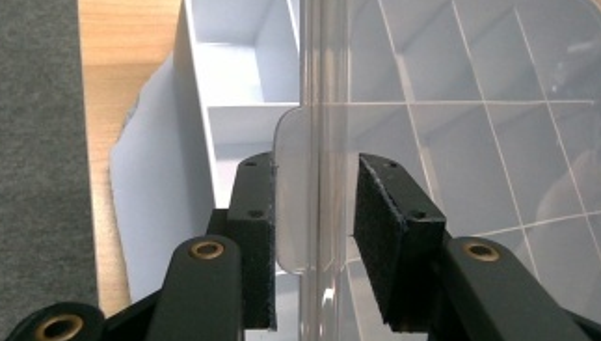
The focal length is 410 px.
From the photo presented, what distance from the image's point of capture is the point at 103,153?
0.227 m

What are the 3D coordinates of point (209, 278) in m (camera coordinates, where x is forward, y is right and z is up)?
(0.065, -0.015, -0.018)

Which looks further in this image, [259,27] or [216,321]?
[259,27]

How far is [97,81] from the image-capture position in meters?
0.239

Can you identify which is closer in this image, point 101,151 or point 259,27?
point 101,151

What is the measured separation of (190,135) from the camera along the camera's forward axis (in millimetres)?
198

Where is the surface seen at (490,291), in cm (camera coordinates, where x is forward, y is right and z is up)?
(6.5, 3.0, -1.9)

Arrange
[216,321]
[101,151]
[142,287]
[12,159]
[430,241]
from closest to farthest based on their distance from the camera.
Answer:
[216,321] → [430,241] → [142,287] → [101,151] → [12,159]

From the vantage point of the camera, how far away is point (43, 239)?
754 millimetres

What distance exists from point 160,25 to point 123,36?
0.085 ft

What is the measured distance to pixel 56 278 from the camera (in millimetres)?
744

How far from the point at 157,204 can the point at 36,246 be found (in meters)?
0.693

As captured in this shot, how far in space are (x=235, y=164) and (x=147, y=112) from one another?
0.059m

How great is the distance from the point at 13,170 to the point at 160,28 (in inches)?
27.63

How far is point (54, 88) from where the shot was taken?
84.8cm

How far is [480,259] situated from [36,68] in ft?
3.310

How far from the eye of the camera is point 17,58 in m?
0.836

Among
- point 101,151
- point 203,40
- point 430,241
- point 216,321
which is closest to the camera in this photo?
point 216,321

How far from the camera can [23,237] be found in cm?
74.2

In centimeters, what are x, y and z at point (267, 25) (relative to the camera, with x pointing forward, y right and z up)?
(24.5, -2.1, 8.7)

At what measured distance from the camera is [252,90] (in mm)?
255

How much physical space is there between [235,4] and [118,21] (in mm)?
84

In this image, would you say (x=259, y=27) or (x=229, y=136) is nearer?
(x=229, y=136)
